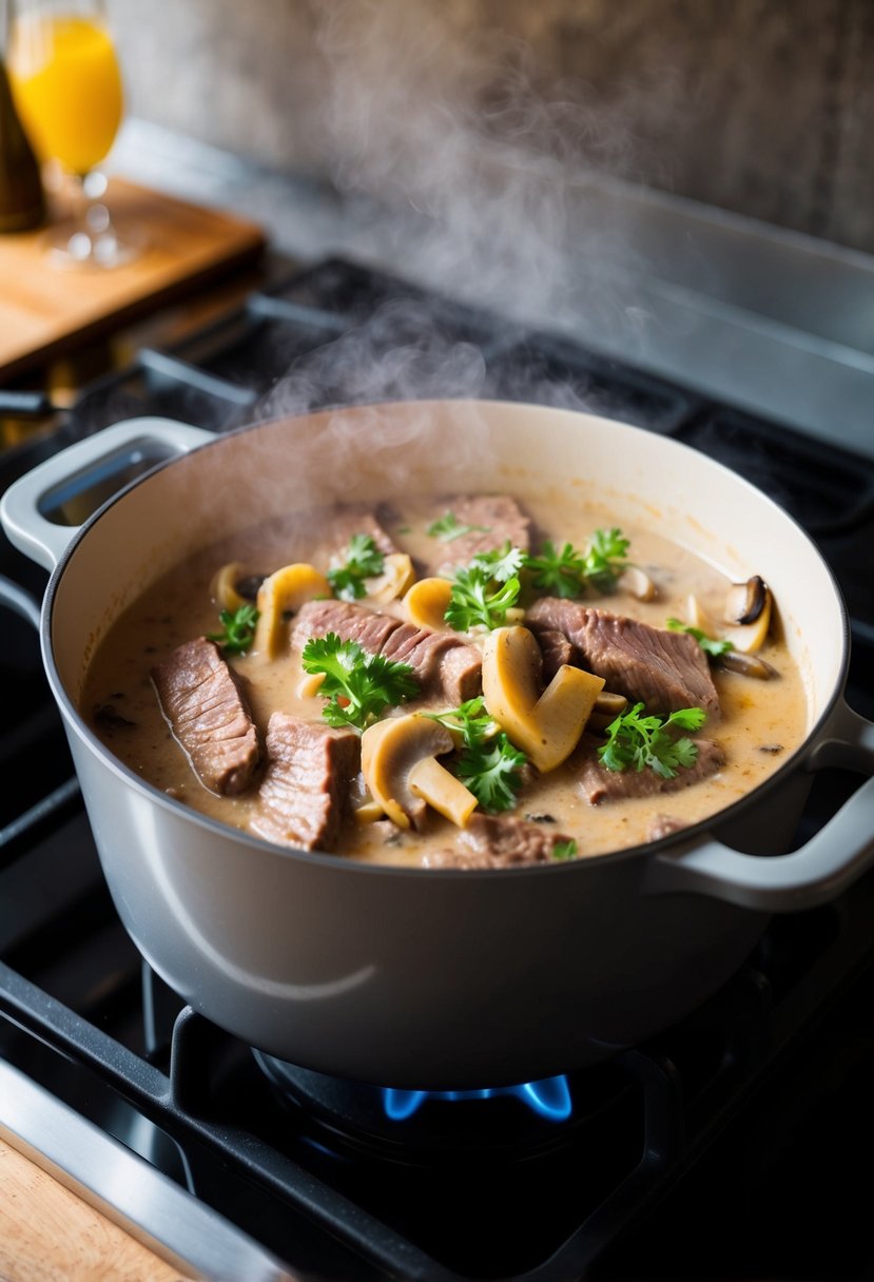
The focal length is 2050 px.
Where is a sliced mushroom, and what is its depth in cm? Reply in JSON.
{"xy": [527, 702], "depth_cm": 71.5}
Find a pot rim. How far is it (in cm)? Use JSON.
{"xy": [444, 872], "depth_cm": 57.1}
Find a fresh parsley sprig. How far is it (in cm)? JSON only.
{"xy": [485, 755], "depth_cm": 70.4}
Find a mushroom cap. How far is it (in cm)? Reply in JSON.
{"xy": [399, 761], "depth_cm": 69.8}
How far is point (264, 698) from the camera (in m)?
0.76
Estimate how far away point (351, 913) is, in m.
0.59
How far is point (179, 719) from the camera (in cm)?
74.3
